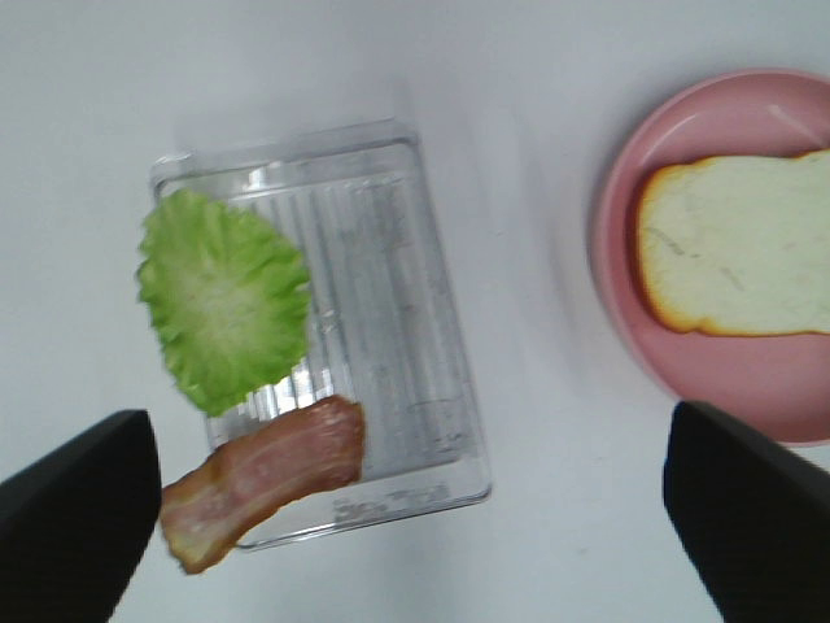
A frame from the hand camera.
- Which answer, right or left, is the mistaken side of the gripper where the bacon strip sits in the camera view?
= right
- Where should a robot be, left or right of the plate near x=770, y=382, to pull it away from the side edge of the picture it's nearest?
= left
- Mirror this picture across its horizontal midline: is the plate near x=770, y=382 now right or left of centre?
= right
